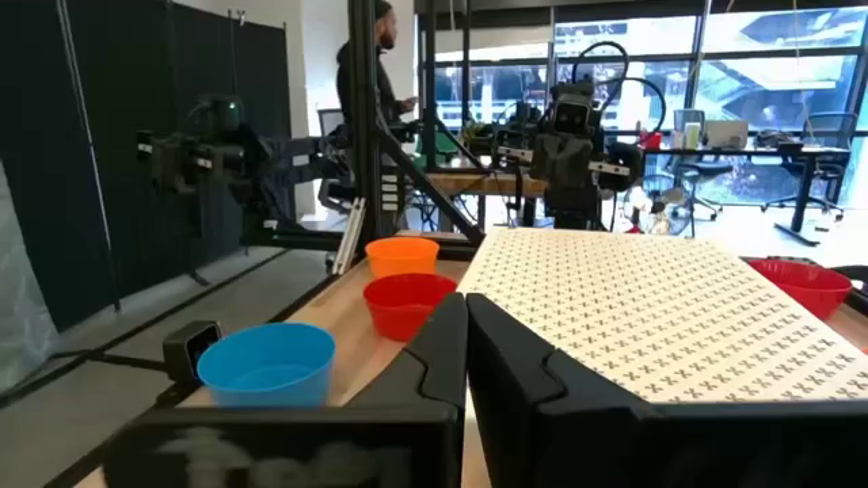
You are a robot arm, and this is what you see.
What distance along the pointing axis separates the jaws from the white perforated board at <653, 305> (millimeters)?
146 mm
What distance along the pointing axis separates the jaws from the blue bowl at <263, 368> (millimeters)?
269 mm
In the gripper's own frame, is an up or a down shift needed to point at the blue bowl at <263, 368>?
down
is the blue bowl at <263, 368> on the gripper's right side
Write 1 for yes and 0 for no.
0
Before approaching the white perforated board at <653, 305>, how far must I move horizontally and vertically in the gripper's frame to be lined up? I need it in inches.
5 in to the right, 3 in down
